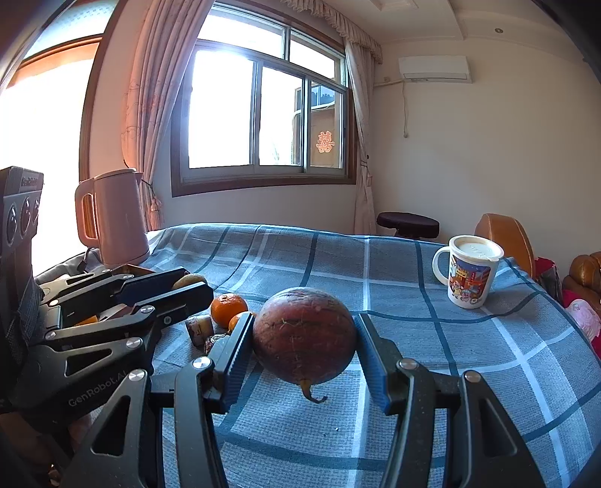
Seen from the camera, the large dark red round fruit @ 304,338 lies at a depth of 91 mm.
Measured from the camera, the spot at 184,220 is 1201 mm away.
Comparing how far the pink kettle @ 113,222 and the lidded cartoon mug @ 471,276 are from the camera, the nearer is the lidded cartoon mug.
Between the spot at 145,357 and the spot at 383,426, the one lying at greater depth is the spot at 383,426.
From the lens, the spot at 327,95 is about 1883 mm away.
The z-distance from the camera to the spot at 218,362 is 77 mm.
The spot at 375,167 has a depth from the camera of 2406 mm.
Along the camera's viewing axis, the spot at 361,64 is 1715 mm out.
